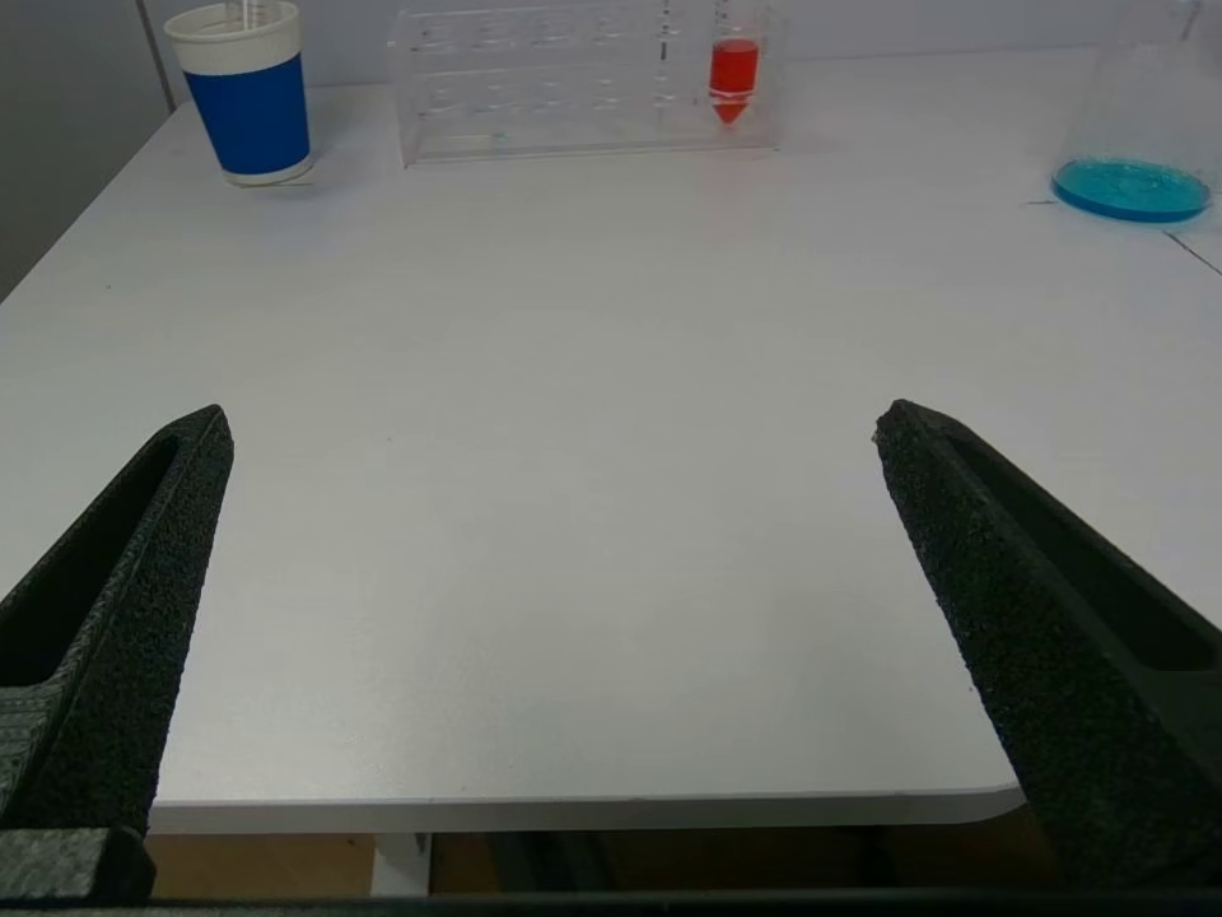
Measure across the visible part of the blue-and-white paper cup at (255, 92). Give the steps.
Real size ≈ 6.5 cm
Edges: (195, 99), (303, 87)
Apparent size = √((303 - 195)² + (99 - 87)²) = 109 px
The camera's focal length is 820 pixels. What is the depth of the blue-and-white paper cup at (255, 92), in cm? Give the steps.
Distance = focal length · real size / apparent size = 820 · 6.5 / 109 = 48.9 cm
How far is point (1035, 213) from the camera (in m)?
0.446
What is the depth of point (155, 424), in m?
0.358
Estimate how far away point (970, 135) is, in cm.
52.6
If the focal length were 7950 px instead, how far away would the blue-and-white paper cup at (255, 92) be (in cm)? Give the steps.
Distance = focal length · real size / apparent size = 7950 · 6.5 / 109 = 474.1 cm
